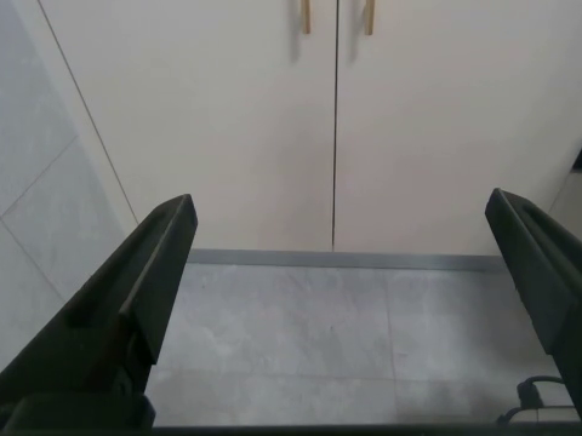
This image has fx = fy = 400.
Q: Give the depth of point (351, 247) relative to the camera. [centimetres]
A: roughly 86.9 centimetres
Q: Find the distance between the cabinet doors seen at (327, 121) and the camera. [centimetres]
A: roughly 64.7 centimetres
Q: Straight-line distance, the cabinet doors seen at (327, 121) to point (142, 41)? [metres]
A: roughly 0.298 metres
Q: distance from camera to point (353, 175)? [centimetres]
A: roughly 72.2 centimetres
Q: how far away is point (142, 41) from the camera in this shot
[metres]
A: roughly 0.584 metres
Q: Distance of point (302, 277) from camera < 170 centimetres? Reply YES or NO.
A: YES
